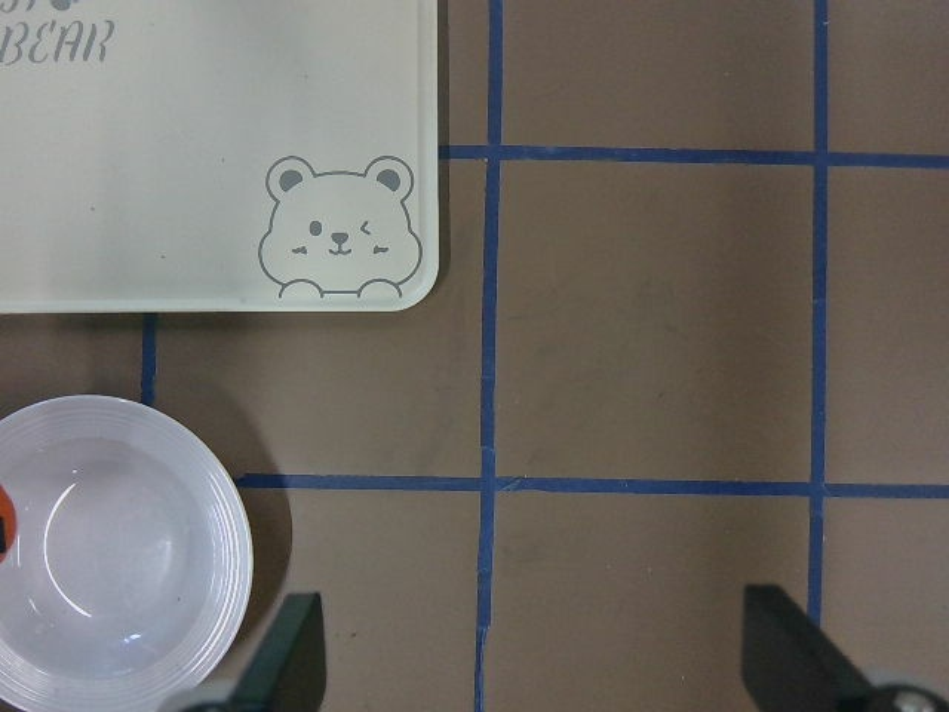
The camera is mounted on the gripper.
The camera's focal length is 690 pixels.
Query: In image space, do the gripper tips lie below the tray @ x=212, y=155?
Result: yes
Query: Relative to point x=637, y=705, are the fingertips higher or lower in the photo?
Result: higher
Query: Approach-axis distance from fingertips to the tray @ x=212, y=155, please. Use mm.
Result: approximately 357 mm
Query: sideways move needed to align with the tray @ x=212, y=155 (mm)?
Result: 204 mm left
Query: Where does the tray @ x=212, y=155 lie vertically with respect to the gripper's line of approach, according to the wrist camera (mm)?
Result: 164 mm up
